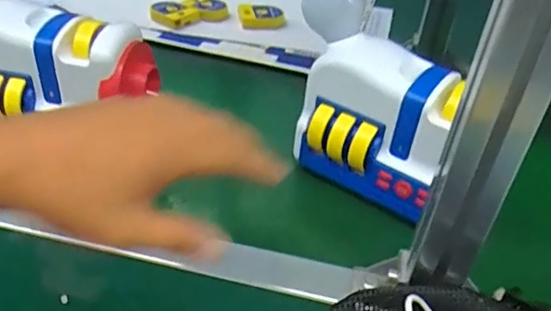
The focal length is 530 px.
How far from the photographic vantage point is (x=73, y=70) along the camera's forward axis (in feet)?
1.674

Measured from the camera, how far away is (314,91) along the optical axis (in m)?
0.527

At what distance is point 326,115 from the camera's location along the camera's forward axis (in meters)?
0.527

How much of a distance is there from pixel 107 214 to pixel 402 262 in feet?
0.842

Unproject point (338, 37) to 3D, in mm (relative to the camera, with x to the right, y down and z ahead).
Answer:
(61, -115, 524)

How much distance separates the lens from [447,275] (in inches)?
15.75

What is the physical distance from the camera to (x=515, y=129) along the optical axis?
317 mm

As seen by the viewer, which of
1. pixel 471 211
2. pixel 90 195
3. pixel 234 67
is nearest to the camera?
pixel 90 195

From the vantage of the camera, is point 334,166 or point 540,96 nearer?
point 540,96

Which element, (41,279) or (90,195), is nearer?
(90,195)

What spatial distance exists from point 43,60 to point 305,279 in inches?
12.82

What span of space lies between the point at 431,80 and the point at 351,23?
9.8 centimetres

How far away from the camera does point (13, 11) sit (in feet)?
1.719

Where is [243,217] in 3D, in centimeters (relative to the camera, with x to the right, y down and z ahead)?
(-4.1, 8.1, 69.3)

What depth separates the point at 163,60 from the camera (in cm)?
73.3

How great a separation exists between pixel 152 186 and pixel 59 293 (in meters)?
0.202

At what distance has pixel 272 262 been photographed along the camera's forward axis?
490 mm

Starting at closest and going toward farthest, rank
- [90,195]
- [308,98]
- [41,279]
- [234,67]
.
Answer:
1. [90,195]
2. [41,279]
3. [308,98]
4. [234,67]

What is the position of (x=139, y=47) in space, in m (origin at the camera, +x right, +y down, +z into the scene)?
(-0.132, -0.104, 0.517)

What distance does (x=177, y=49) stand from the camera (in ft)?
2.468

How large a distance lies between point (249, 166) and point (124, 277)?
0.194 m

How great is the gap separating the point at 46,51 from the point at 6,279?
217 mm

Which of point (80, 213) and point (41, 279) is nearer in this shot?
point (80, 213)
